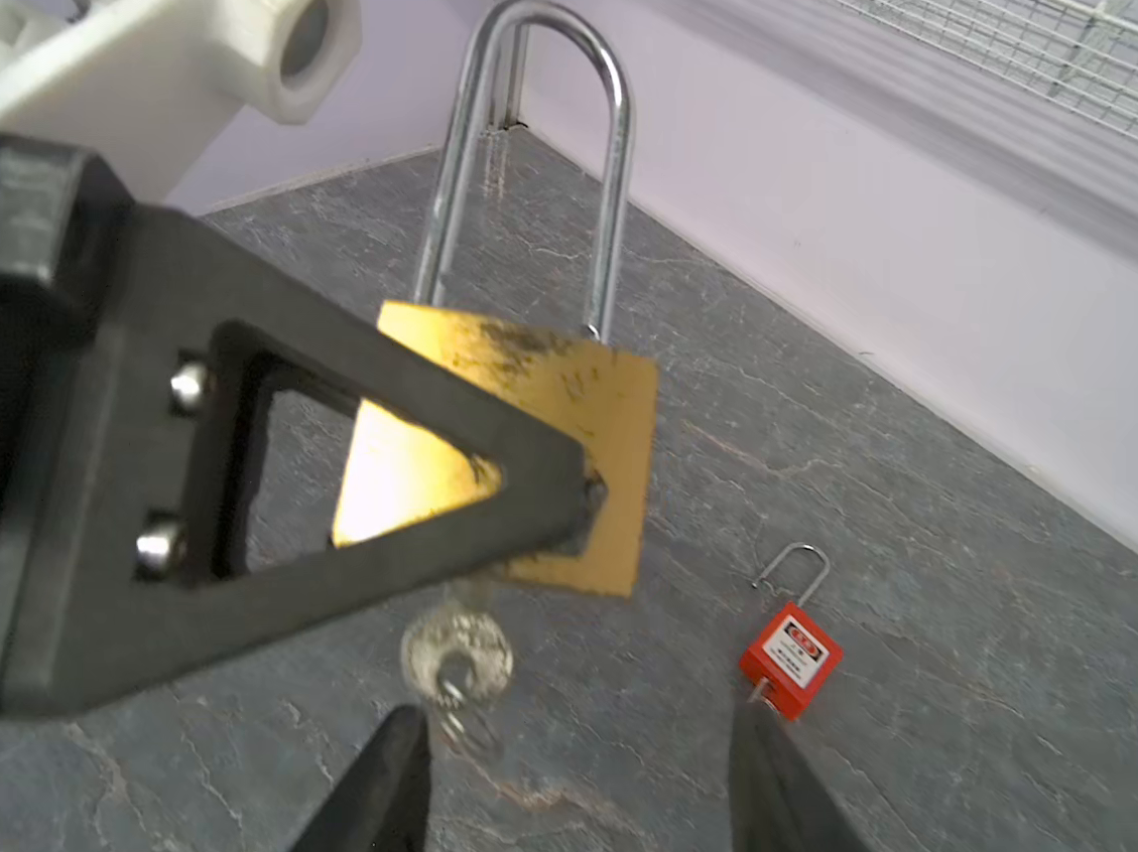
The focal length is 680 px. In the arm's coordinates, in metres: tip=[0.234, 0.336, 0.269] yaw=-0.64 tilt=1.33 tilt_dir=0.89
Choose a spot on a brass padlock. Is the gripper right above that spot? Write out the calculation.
Brass padlock: at (574, 413)
Where the gripper would land: below the image
Error right in the image ≈ 0.000 m
Error up in the image ≈ 0.052 m
Image right, in the arm's axes = (cos(yaw), sin(yaw)) = (cos(-0.64), sin(-0.64)) = (0.802, -0.597)
Image up, in the arm's axes = (-sin(yaw), cos(yaw)) = (0.597, 0.802)
Move = error right × image right + error up × image up = 0.000 × (0.802, -0.597) + 0.052 × (0.597, 0.802) = (0.031, 0.042) m
Goal = tip + move = (0.234, 0.336) + (0.031, 0.042) = (0.265, 0.378) m
Length of the move = √(0.031² + 0.042²) = 0.052 m
Lined up (within 0.02 m)? 0.052 ≥ 0.02, so no
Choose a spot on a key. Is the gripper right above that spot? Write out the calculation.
Key: at (458, 655)
Where the gripper would land: below the image
Error right in the image ≈ -0.017 m
Error up in the image ≈ 0.021 m
Image right, in the arm's axes = (cos(yaw), sin(yaw)) = (cos(-0.64), sin(-0.64)) = (0.802, -0.597)
Image up, in the arm's axes = (-sin(yaw), cos(yaw)) = (0.597, 0.802)
Move = error right × image right + error up × image up = -0.017 × (0.802, -0.597) + 0.021 × (0.597, 0.802) = (-0.001, 0.027) m
Goal = tip + move = (0.234, 0.336) + (-0.001, 0.027) = (0.233, 0.363) m
Length of the move = √((-0.001)² + 0.027²) = 0.027 m
Lined up (within 0.02 m)? 0.027 ≥ 0.02, so no
